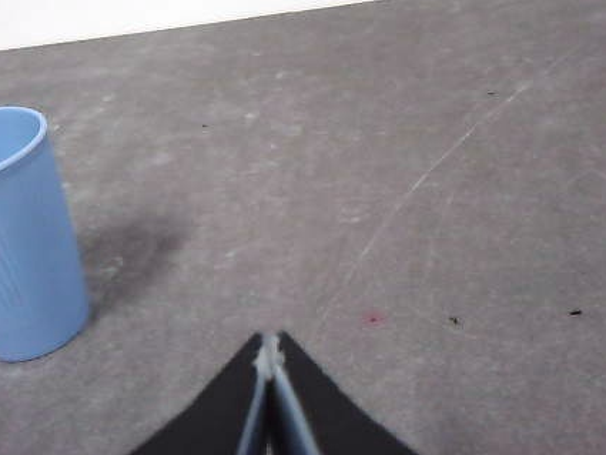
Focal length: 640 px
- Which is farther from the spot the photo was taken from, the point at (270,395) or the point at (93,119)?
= point at (93,119)
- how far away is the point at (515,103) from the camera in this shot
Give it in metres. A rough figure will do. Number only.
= 0.47
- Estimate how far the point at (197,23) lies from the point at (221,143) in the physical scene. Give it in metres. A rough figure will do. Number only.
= 0.32
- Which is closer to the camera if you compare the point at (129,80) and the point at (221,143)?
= point at (221,143)
